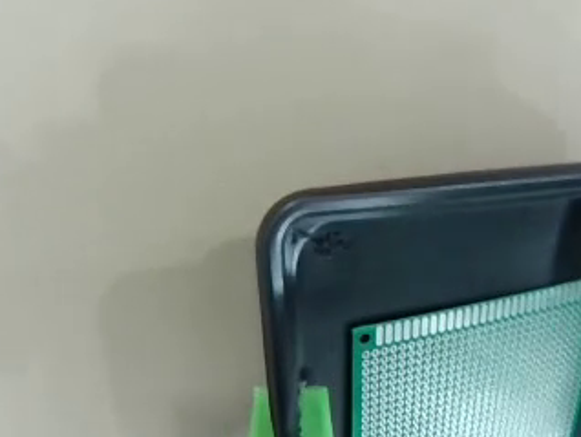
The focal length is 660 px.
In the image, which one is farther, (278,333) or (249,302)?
(249,302)

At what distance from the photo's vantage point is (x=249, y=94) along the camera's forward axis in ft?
0.50

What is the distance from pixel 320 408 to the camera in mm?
133

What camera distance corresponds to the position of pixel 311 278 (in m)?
0.14

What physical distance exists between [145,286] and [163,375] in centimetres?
2.6

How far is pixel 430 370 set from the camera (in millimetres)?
160

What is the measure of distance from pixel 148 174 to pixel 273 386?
61 mm

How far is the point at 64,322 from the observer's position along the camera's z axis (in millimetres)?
158

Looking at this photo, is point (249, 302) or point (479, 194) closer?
point (479, 194)

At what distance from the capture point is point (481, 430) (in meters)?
0.17

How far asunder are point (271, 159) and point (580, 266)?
3.39 inches

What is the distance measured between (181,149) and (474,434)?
0.357 ft

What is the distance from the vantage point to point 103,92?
0.473 ft

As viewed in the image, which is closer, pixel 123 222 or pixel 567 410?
pixel 123 222

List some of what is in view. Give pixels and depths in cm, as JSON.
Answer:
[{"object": "tray", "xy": [512, 180], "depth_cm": 11.8}, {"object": "BCB", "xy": [475, 403], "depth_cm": 16.7}]

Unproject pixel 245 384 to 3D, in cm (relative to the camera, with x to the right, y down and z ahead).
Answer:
(-1.2, 4.6, 17.7)

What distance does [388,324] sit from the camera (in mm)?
153

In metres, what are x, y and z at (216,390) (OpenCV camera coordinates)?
(-0.020, 0.047, 0.175)
